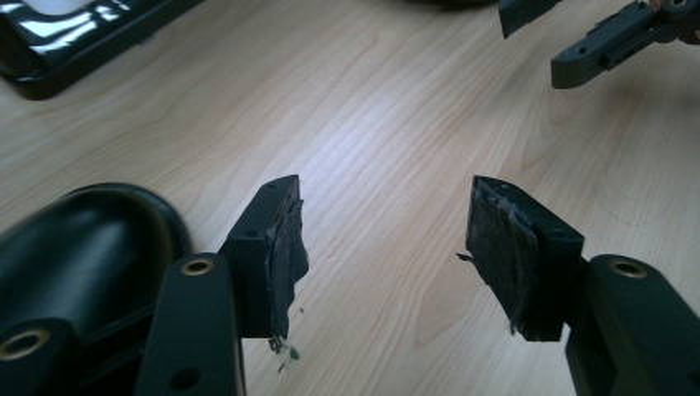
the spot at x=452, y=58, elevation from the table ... 0.000 meters.
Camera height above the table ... 0.176 meters.
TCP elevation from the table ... 0.075 meters.
